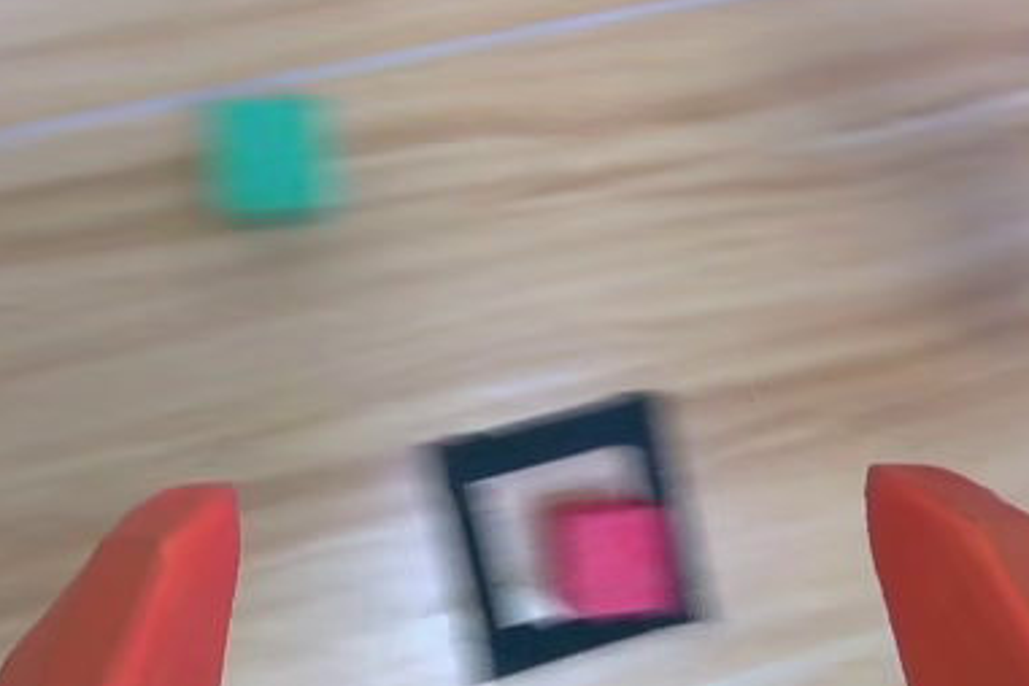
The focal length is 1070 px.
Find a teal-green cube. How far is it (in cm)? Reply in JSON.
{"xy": [271, 174], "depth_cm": 37.6}
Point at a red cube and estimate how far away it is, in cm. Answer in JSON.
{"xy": [609, 546], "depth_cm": 42.9}
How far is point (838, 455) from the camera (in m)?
0.458
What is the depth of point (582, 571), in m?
0.427
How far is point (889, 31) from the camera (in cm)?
44.8
